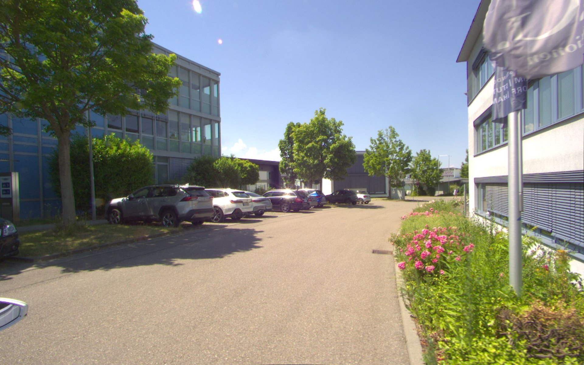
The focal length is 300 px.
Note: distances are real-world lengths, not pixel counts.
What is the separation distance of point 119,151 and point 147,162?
1498 mm

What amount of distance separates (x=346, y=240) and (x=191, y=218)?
5560 mm

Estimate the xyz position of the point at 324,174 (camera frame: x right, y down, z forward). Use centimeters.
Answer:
(290, -119, 2696)

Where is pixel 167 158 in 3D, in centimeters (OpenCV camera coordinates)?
(-977, -221, 2333)

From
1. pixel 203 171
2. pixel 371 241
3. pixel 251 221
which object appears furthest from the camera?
pixel 203 171

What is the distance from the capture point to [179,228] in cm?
1043

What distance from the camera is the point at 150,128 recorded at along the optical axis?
2466 cm

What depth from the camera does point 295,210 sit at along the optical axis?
1993 cm

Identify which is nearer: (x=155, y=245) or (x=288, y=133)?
(x=155, y=245)

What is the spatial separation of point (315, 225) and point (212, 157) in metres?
16.5

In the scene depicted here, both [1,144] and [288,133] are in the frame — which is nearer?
[1,144]

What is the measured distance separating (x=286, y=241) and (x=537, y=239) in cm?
619

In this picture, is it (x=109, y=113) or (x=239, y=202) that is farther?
(x=239, y=202)

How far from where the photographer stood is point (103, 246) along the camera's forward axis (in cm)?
751

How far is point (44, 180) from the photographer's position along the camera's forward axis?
51.7ft

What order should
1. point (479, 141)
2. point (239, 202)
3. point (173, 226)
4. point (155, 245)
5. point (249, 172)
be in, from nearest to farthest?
point (155, 245)
point (173, 226)
point (239, 202)
point (479, 141)
point (249, 172)

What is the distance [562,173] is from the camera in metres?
7.78

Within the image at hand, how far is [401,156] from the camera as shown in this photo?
39892 mm

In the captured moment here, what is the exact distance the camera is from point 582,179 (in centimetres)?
686

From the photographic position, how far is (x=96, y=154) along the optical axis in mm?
14215

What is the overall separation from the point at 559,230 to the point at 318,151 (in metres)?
19.7

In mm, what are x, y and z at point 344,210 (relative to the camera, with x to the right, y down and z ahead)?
(4259, 1744, 24304)

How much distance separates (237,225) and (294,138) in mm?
16381
